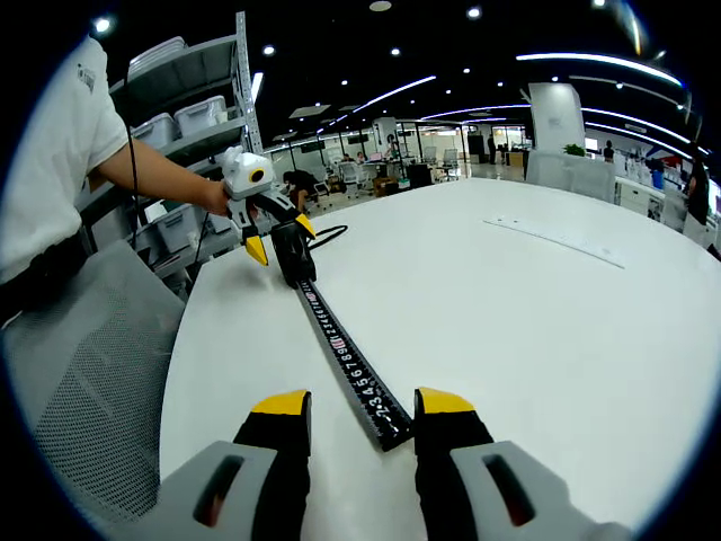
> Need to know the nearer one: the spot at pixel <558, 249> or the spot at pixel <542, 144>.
spot at pixel <558, 249>
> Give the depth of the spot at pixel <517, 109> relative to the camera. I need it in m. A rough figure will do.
3.76
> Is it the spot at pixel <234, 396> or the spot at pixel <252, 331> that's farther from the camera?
spot at pixel <252, 331>
